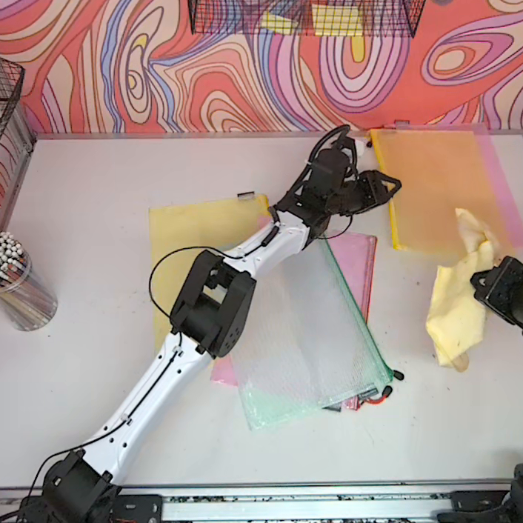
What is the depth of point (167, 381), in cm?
71.7
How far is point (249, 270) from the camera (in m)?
0.759
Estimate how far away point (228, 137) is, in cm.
126.9
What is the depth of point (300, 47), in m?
1.105
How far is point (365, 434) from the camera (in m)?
0.832
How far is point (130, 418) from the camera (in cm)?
69.1
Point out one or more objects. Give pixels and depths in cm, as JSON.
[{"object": "pink mesh document bag", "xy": [518, 228], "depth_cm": 107.6}, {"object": "yellow sticky notes", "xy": [330, 22], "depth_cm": 84.5}]
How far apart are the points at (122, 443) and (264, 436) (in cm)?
24.3
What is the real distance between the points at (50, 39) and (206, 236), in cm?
50.1
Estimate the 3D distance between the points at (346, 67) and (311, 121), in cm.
16.0
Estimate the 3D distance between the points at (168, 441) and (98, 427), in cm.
19.0
